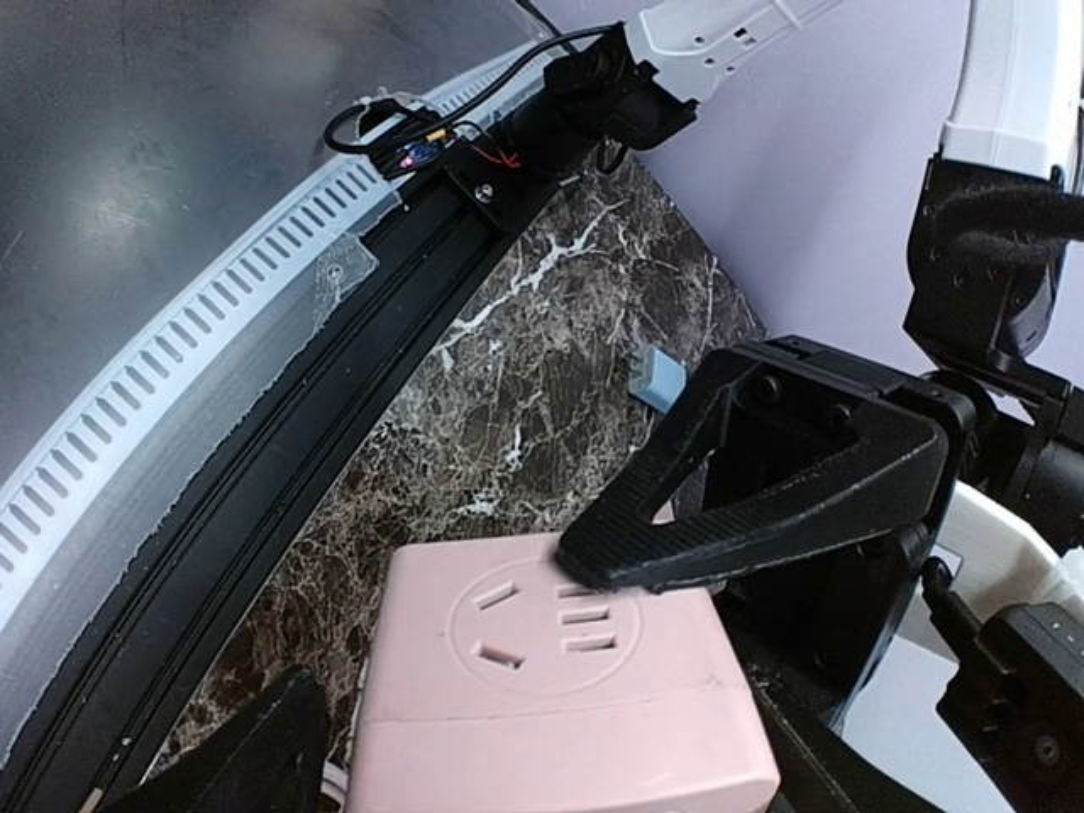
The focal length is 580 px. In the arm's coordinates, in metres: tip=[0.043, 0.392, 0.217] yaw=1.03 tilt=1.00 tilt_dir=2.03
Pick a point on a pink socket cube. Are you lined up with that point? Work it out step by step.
Pink socket cube: at (559, 686)
Spot straight below the gripper: (528, 702)
Gap right in the image ~ -0.009 m (measured in the arm's xy plane; from this camera angle, the point appears right of the landing spot)
Gap up in the image ~ 0.005 m
Image right, in the arm's axes = (cos(yaw), sin(yaw)) = (cos(1.03), sin(1.03)) = (0.515, 0.857)
Image up, in the arm's axes = (-sin(yaw), cos(yaw)) = (-0.857, 0.515)
Move = gap right * image right + gap up * image up = -0.009 * (0.515, 0.857) + 0.005 * (-0.857, 0.515) = (-0.009, -0.005) m
New position = tip + move = (0.043, 0.392) + (-0.009, -0.005) = (0.034, 0.387) m
Distance to move = sqrt((-0.009)**2 + (-0.005)**2) = 0.010 m
Lined up (within 0.02 m)? 0.010 < 0.02, so yes
